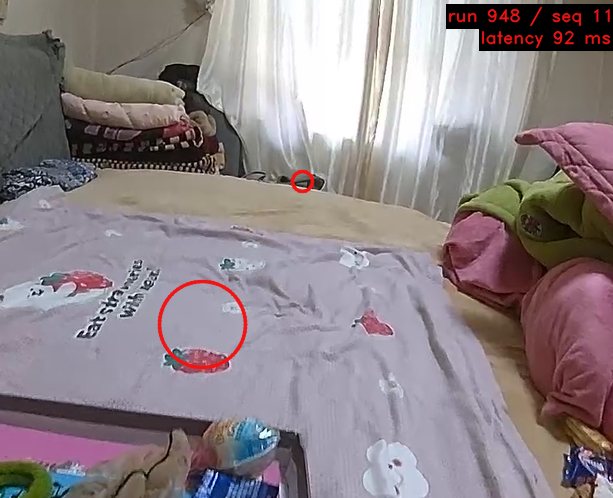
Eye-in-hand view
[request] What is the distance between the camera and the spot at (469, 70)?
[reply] 9.0 feet
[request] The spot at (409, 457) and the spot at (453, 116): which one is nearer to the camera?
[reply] The spot at (409, 457)
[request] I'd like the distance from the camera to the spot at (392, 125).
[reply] 9.2 feet
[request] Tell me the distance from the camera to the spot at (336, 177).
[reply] 9.4 feet
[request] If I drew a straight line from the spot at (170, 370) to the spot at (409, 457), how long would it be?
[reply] 0.9 feet
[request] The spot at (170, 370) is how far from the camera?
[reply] 1.6 feet
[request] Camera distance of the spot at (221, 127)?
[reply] 8.5 feet
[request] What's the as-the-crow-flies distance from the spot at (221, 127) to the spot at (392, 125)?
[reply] 3.3 feet
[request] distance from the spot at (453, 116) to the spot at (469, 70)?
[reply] 1.1 feet
